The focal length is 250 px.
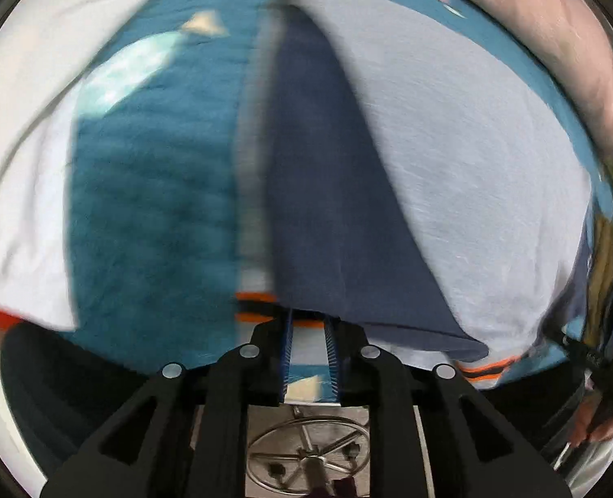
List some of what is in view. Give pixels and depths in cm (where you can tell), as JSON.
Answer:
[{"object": "teal blanket", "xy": [151, 232], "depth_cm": 10.9}, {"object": "pink pillow", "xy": [570, 61]}]

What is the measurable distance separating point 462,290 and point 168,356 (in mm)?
178

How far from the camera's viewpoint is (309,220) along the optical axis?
12.0 cm

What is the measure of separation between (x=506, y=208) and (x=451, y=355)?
0.116 meters

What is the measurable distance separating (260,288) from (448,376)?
89 millimetres

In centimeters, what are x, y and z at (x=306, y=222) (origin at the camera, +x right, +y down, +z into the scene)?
(0.0, -1.3, 12.0)

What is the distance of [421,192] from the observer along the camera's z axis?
0.132 metres

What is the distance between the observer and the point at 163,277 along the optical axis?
0.110 meters

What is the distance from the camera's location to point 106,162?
0.101 metres

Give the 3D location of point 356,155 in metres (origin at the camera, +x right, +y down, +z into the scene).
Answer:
(0.026, -0.050, 0.125)

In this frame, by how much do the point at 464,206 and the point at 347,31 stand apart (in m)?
0.143

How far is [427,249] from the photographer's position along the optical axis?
133 millimetres

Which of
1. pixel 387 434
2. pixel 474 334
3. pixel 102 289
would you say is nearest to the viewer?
pixel 387 434

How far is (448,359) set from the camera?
13.6 cm

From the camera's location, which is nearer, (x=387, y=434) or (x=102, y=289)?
(x=387, y=434)

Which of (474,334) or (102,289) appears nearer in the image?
(102,289)

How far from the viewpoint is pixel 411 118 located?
0.426ft

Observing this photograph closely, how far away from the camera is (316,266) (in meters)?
0.121
